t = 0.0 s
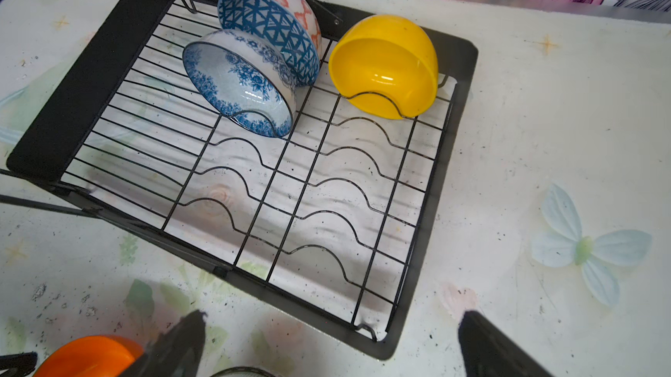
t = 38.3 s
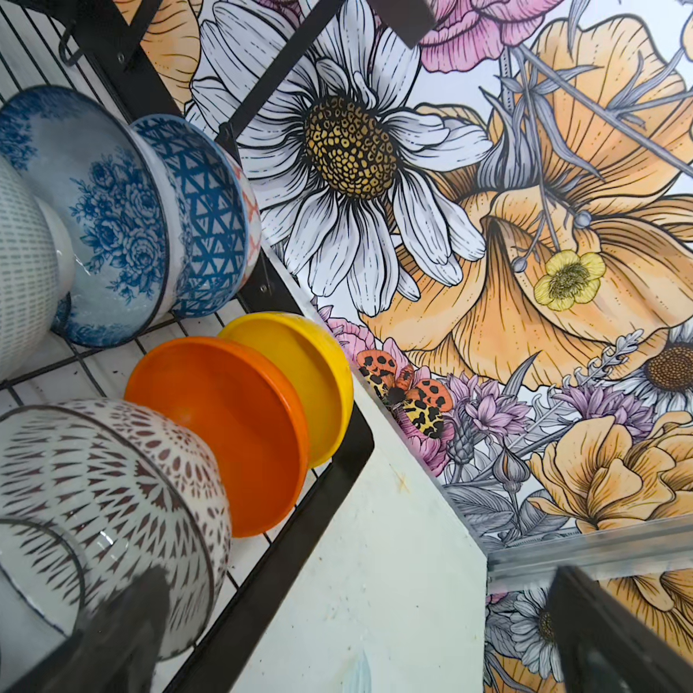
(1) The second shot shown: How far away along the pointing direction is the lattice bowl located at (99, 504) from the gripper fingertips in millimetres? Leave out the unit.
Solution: 97
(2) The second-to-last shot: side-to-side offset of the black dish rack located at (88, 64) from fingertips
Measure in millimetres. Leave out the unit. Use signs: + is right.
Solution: -275
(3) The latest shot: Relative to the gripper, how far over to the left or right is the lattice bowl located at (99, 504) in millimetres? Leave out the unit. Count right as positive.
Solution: -140
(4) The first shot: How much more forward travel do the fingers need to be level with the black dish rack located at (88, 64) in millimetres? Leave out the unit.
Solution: 263
